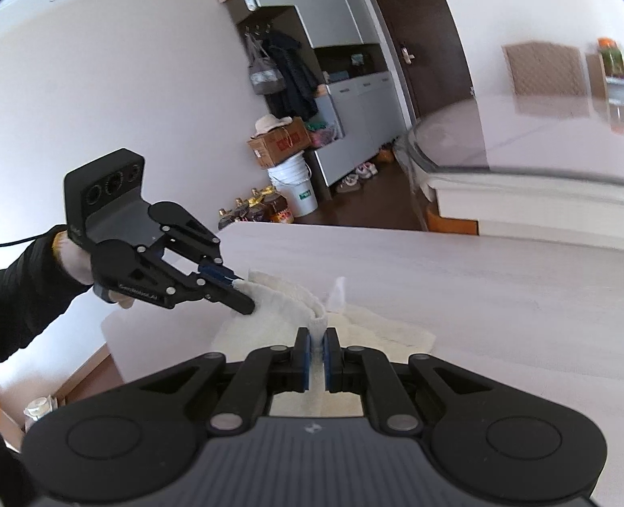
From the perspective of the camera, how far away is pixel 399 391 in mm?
67

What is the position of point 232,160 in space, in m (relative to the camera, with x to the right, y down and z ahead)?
(-0.590, -0.696, 2.097)

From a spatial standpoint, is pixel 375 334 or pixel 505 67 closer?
pixel 375 334

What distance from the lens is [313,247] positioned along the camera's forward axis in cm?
42.9

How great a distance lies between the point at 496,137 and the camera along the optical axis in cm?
31.7

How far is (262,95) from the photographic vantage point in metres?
2.196

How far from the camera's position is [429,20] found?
229.3cm

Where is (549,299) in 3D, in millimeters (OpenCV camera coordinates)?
(207, 38, 197)

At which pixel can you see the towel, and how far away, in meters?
(369, 331), 0.246 meters

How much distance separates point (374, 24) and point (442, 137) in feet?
10.824

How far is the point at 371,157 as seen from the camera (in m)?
2.783

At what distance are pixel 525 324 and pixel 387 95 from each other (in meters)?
3.261

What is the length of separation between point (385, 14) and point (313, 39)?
1.350 metres

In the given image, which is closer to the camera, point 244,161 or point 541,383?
point 541,383

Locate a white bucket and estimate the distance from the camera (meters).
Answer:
(295, 186), 2.219 meters

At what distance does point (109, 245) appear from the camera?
0.213 meters

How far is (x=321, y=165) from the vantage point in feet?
7.561

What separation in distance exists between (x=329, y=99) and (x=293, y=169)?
0.730m

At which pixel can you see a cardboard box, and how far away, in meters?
(279, 144), 2.054 meters

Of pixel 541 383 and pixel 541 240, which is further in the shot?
pixel 541 240
